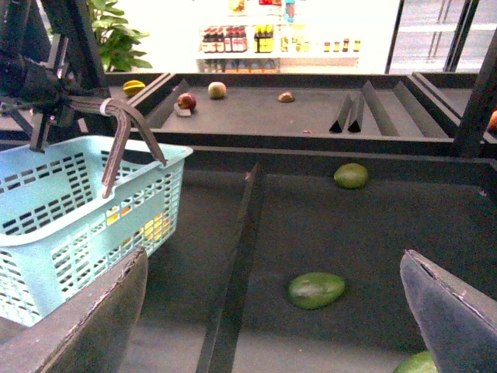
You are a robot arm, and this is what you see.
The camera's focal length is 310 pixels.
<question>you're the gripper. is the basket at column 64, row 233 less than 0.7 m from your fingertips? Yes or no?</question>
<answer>Yes</answer>
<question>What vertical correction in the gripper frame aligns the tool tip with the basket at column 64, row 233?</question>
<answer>0.156 m down</answer>
